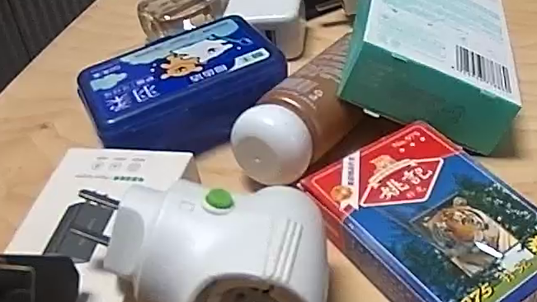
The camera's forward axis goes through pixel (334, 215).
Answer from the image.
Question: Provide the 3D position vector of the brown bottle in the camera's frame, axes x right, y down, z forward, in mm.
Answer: -10, -39, 237

